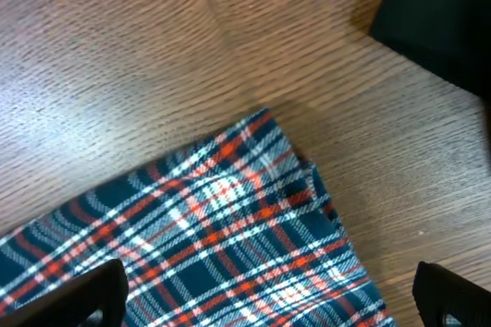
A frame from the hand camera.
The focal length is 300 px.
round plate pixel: not in frame
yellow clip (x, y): not found
